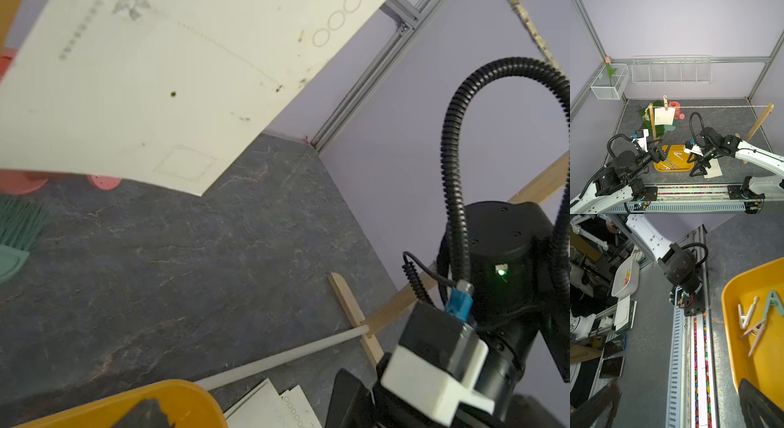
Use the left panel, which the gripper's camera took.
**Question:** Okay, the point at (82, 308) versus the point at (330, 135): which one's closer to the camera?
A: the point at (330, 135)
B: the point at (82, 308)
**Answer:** B

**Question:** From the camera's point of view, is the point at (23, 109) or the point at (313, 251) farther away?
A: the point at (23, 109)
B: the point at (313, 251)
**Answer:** B

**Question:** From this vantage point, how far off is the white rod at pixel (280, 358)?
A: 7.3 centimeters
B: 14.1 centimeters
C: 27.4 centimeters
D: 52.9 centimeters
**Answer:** D

